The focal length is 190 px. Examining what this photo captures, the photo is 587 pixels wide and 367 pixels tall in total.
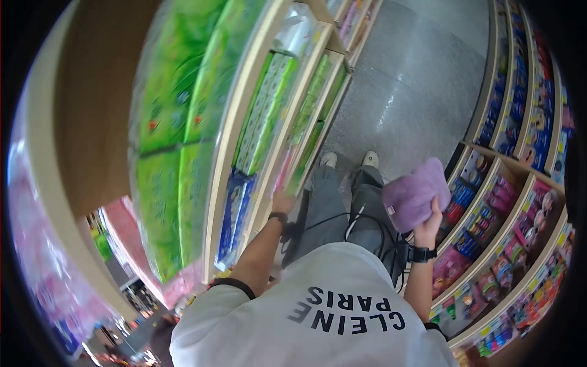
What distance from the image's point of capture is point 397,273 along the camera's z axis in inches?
16.53

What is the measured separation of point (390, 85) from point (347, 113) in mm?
354

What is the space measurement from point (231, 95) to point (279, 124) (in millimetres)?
234

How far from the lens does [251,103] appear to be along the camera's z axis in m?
0.432

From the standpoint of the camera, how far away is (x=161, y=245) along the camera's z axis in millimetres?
271

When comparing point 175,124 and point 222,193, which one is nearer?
point 175,124

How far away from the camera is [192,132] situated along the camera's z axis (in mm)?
230

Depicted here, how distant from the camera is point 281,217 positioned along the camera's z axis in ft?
1.789

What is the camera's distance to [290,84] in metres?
0.430

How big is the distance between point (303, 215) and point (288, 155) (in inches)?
9.77

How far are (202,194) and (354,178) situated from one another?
0.977 metres

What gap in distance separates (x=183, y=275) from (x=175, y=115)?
1.325 feet

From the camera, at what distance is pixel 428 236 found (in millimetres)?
335

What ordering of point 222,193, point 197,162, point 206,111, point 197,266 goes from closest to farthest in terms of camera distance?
point 206,111
point 197,162
point 222,193
point 197,266

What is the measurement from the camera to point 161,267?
0.285 metres

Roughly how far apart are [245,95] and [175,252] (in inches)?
13.43

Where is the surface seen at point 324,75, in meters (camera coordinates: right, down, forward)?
(0.109, -0.385, 0.601)

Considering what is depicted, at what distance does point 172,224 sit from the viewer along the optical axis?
0.916 ft

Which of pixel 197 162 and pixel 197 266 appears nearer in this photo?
pixel 197 162

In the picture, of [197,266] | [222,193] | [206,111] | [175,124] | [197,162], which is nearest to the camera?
[175,124]

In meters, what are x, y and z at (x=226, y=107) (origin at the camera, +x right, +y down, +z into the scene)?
(-0.105, -0.113, 0.260)

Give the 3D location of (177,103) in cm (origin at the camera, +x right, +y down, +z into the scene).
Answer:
(-14.1, -9.4, 18.0)
